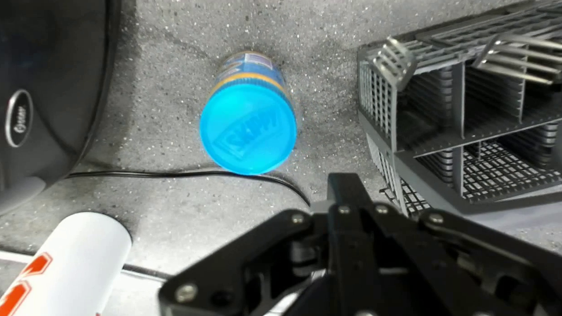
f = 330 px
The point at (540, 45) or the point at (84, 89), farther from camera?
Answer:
the point at (84, 89)
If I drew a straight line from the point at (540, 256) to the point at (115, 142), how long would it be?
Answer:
38.8 centimeters
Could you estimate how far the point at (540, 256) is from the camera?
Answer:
9.9 centimeters
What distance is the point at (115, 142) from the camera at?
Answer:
37.9 centimeters
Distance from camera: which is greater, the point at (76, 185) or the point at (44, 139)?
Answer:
the point at (76, 185)
